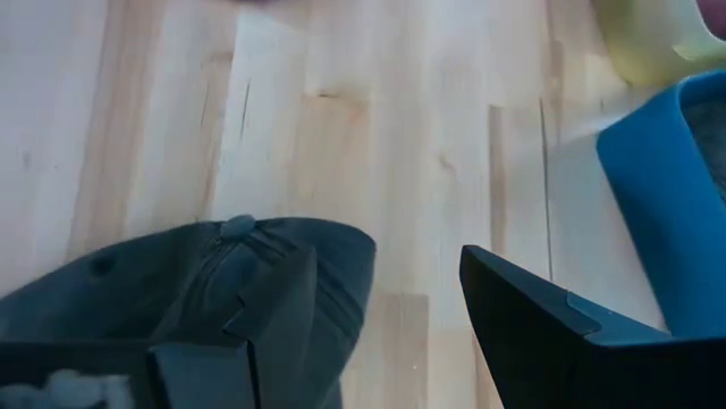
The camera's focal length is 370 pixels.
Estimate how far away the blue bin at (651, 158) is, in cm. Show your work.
Actual size: about 15.0 cm
Edges: (661, 93), (661, 307)
Size in the image = 307 - 93 = 214 px
Distance from the camera = focal length * actual size / size in the image = 370 * 15.0 / 214 = 25.9 cm
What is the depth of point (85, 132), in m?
0.205
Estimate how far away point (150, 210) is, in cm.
20.5
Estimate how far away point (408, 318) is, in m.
0.225
